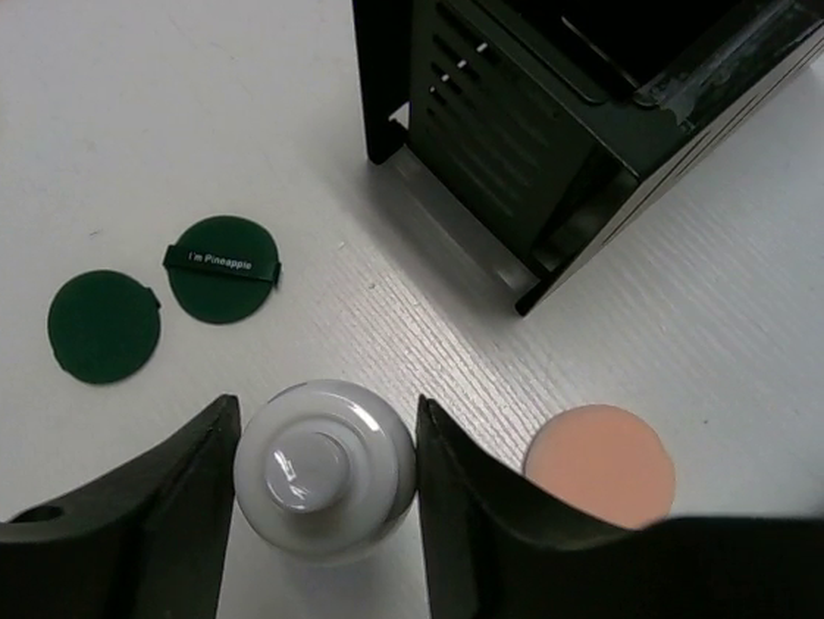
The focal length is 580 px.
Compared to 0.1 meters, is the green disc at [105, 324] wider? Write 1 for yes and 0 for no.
0
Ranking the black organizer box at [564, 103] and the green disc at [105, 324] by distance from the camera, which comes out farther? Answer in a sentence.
It's the green disc.
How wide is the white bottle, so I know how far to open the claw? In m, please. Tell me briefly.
Close to 0.040 meters.
